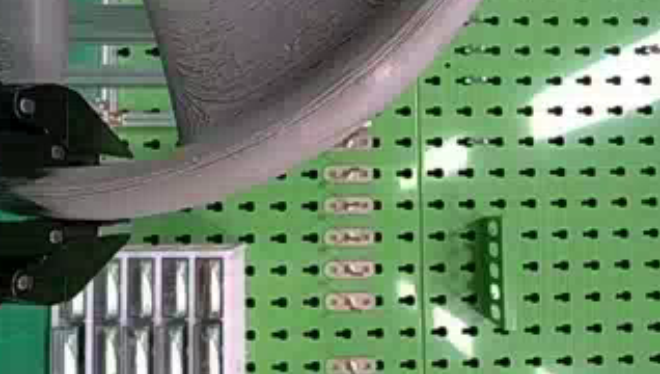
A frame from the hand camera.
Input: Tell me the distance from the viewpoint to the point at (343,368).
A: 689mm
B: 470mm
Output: A
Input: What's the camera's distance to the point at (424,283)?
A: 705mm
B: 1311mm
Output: A
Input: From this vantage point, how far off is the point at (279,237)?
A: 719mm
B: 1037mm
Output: A
